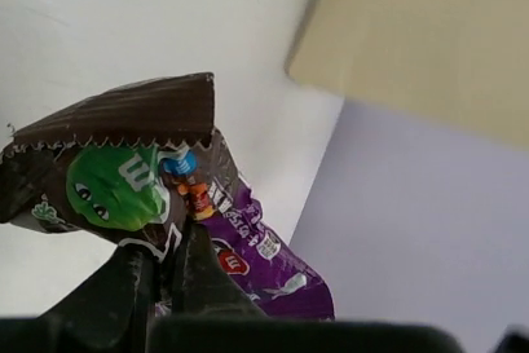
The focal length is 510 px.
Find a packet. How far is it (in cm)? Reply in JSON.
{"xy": [131, 162], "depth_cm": 10.6}
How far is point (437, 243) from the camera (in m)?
0.87
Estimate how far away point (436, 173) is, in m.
0.86
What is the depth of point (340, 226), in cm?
92.4
